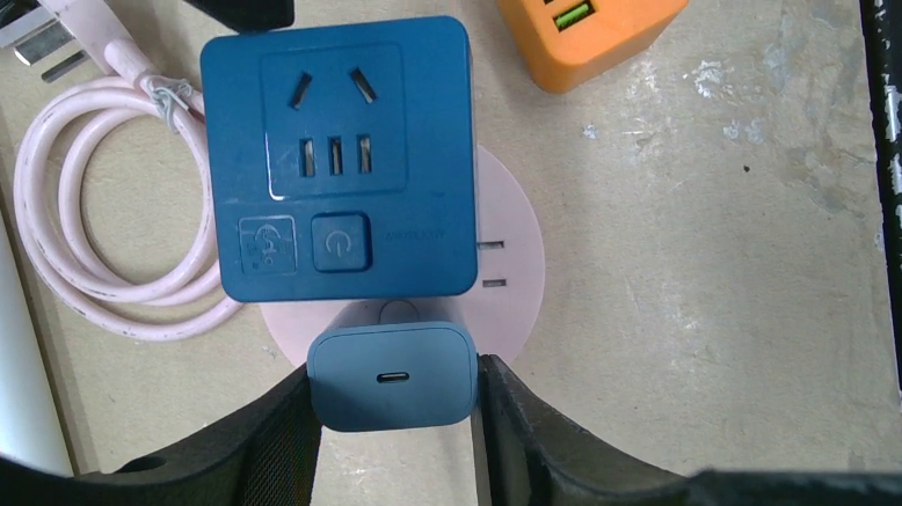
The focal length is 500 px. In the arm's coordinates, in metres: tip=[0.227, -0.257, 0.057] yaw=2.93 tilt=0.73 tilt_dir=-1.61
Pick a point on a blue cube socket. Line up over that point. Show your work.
Blue cube socket: at (337, 101)
Where the gripper would land: (406, 363)
Error right in the picture ≈ -0.008 m
Error up in the picture ≈ 0.068 m
Picture right, in the arm's axes = (cos(yaw), sin(yaw)) = (cos(2.93), sin(2.93)) = (-0.978, 0.210)
Picture up, in the arm's axes = (-sin(yaw), cos(yaw)) = (-0.210, -0.978)
Move = error right · picture right + error up · picture up = -0.008 · (-0.978, 0.210) + 0.068 · (-0.210, -0.978) = (-0.006, -0.068) m
Goal = tip + move = (0.227, -0.257) + (-0.006, -0.068) = (0.221, -0.325) m
Length of the move = √((-0.006)² + (-0.068)²) = 0.068 m
Lined up already (within 0.02 m)? 0.068 ≥ 0.02, so no
